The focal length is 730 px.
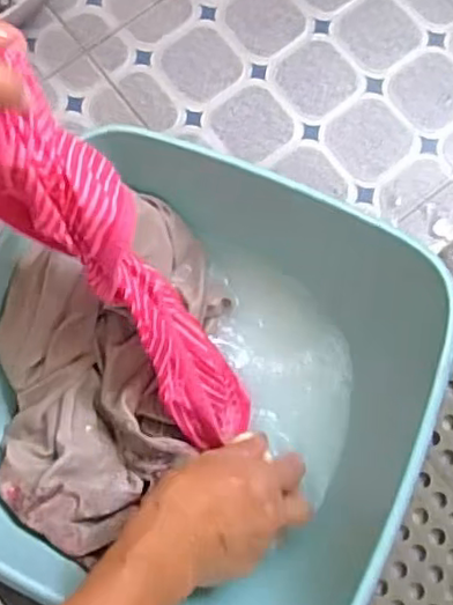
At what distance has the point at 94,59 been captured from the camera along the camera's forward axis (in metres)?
0.67

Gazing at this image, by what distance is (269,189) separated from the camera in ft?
1.77

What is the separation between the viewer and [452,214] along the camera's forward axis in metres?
0.65

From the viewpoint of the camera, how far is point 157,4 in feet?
2.25

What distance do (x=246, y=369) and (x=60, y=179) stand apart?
24.5cm

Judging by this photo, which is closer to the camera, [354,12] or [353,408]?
[353,408]

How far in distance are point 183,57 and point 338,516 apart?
42.2 cm

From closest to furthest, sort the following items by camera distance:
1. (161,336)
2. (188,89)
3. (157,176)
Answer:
(161,336), (157,176), (188,89)

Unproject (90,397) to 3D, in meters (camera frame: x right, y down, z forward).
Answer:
(-0.101, 0.071, 0.542)

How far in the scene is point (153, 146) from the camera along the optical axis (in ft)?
1.76

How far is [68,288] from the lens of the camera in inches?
21.01

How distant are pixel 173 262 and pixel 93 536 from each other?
21.4cm

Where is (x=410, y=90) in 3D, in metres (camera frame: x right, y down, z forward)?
(0.168, -0.193, 0.676)

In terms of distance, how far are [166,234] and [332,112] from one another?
0.685ft

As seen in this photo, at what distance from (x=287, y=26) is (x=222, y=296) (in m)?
0.27

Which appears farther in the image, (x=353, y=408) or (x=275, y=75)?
(x=275, y=75)

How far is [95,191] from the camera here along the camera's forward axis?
0.42 metres

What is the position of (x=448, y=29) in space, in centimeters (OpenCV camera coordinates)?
(20.7, -25.5, 69.2)

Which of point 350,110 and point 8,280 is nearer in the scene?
point 8,280

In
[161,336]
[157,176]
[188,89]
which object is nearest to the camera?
[161,336]

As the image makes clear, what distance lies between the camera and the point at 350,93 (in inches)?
26.44

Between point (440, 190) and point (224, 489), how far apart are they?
34.6 centimetres

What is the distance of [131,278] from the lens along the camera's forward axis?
1.526ft
